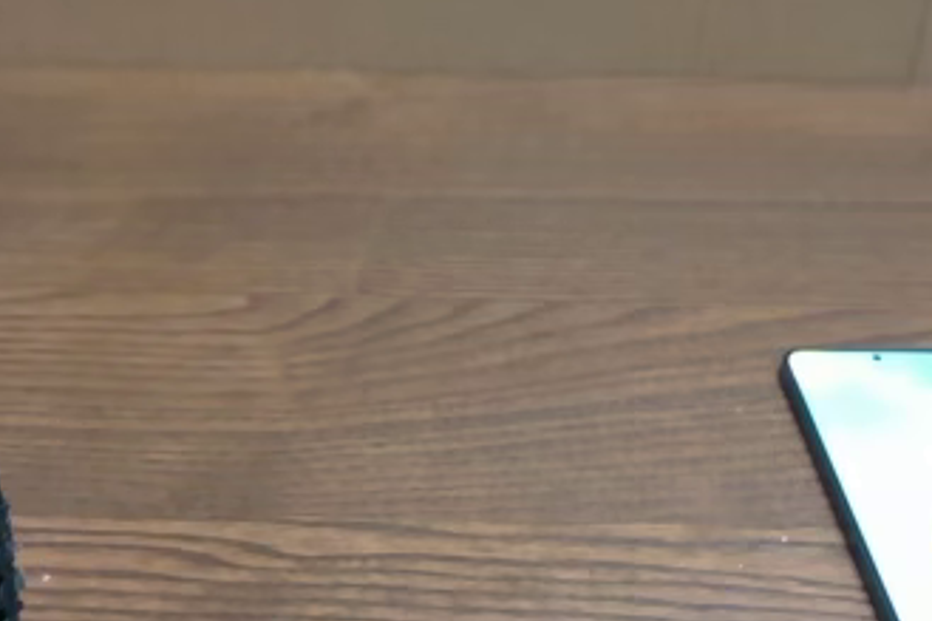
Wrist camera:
(1) Tell me the gap between the fingertips and the phone at (890, 406).
(A) 58.6 cm (B) 29.5 cm (C) 14.9 cm (D) 116.1 cm
Solution: B
